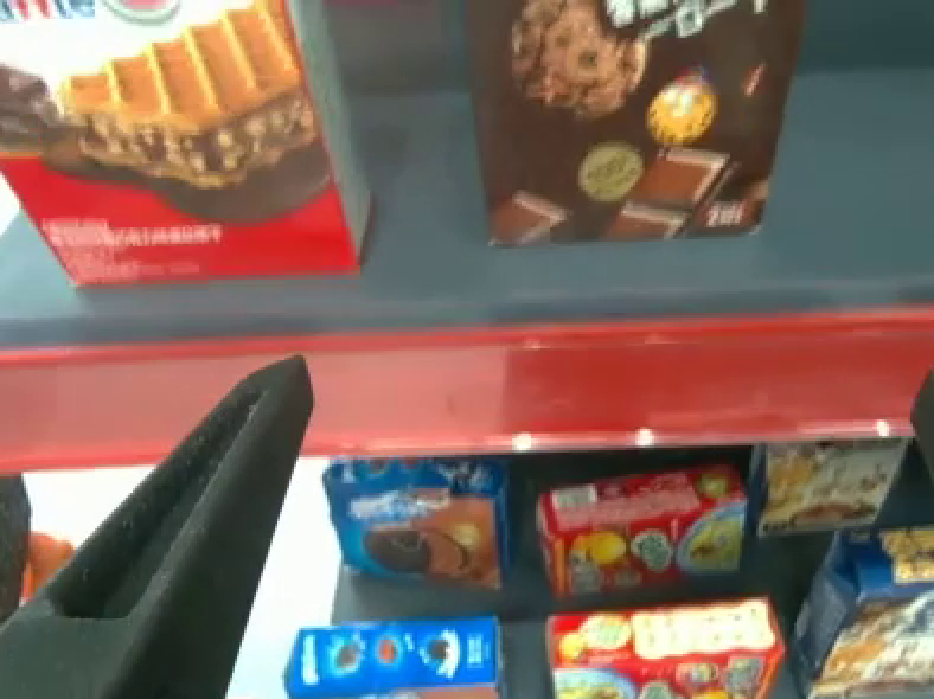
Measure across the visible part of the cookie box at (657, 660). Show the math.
Actual size ≈ 15.1 cm
Edge pixels: (553, 670), (784, 650)
Apparent size = √((784 − 553)² + (670 − 650)²) = 232 px
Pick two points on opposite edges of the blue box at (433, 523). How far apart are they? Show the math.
Actual size ≈ 13.6 cm
Edge pixels: (333, 523), (506, 523)
Apparent size = 506 − 333 = 173 px
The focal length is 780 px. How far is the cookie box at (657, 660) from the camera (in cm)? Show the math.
Distance from the camera = focal length × actual size ÷ apparent size = 780 × 15.1 ÷ 232 = 50.8 cm
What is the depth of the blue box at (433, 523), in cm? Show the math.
Distance from the camera = focal length × actual size ÷ apparent size = 780 × 13.6 ÷ 173 = 61.3 cm
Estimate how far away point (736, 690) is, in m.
0.529
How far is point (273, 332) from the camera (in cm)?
23.9
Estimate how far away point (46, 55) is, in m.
0.194
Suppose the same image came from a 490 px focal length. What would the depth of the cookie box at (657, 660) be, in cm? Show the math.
Distance from the camera = focal length × actual size ÷ apparent size = 490 × 15.1 ÷ 232 = 31.9 cm
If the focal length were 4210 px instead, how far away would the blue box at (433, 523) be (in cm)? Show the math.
Distance from the camera = focal length × actual size ÷ apparent size = 4210 × 13.6 ÷ 173 = 331.0 cm
